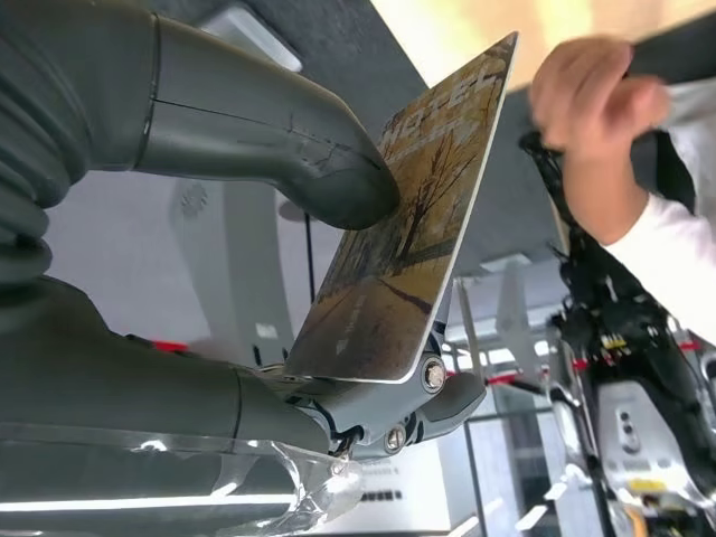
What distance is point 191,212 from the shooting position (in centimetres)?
121.3

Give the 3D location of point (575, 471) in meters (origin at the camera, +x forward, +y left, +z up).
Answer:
(1.753, -0.817, -0.763)

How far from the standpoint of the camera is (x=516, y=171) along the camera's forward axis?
236.1 centimetres

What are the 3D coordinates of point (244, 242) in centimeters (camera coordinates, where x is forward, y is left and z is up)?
(117.6, 27.2, 6.3)

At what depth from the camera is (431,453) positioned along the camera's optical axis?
4.983m

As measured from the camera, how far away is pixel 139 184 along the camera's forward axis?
82.28 inches

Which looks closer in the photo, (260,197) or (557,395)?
(260,197)

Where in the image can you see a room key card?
[397,235]

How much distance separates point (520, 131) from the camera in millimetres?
2032

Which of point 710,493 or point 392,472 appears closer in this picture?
point 710,493

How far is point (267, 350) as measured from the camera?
3.638 ft

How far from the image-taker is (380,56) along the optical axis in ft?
5.038

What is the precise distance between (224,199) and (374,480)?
466.0 cm

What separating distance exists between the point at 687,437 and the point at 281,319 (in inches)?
51.57

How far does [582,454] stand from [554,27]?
1696 mm

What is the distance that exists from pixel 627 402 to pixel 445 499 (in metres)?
3.747

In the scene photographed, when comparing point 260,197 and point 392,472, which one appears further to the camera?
point 392,472

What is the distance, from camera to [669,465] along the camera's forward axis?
4.712 feet
